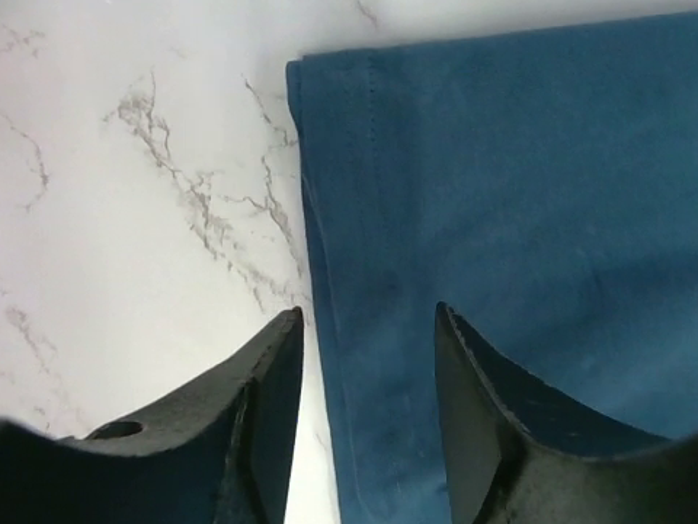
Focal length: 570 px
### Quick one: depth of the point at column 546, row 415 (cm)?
8.1 centimeters

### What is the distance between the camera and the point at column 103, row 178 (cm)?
17.9 centimeters

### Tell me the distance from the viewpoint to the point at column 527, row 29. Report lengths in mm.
148 millimeters

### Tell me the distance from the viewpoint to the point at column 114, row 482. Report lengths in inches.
1.9 inches

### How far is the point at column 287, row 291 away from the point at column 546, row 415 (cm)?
11.0 centimeters

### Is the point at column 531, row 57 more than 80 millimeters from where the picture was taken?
yes

